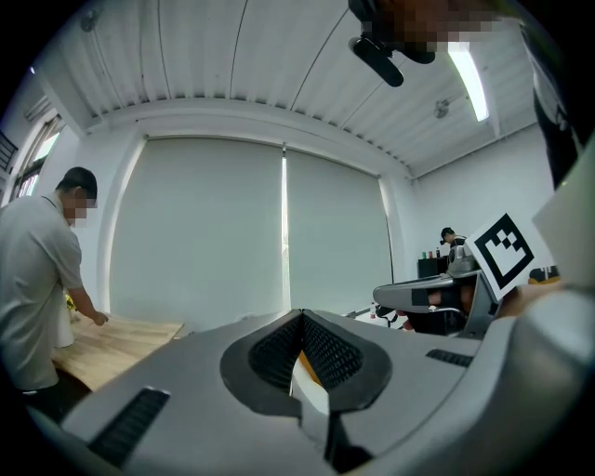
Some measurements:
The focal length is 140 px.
Q: Is the spot at 286,246 less than 65 cm away from where the picture was taken?
A: Nope
Q: How far is the spot at 296,166 from me, looking through this camera?
A: 159 cm
Q: What distance is there between the spot at 409,266 and the spot at 272,301?
A: 203 cm
